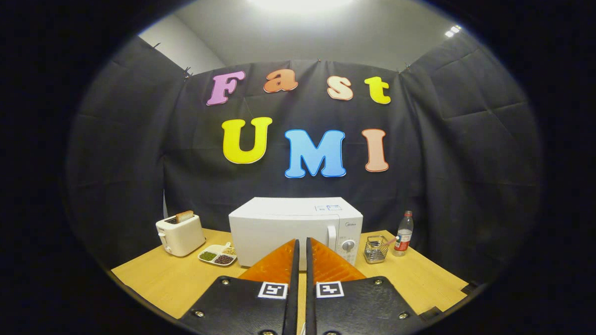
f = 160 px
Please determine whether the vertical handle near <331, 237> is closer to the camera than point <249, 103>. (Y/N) Y
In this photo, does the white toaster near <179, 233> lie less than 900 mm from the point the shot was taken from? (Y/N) Y
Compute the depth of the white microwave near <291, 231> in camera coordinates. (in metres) The depth is 0.419 m.
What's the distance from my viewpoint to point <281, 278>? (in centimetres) Roughly 7.7 cm.
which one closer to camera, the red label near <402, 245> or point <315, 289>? Point <315, 289> sits closer.
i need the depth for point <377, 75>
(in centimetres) 93.8 cm, roughly.
